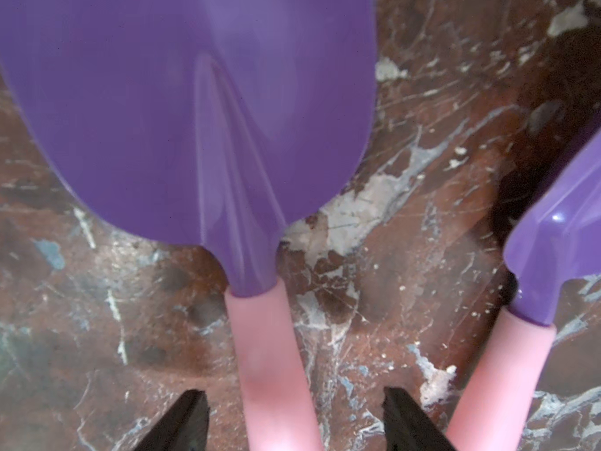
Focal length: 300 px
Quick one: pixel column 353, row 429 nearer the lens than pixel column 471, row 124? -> no
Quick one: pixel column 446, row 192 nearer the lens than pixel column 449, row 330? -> yes
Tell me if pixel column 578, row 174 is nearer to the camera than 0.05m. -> no
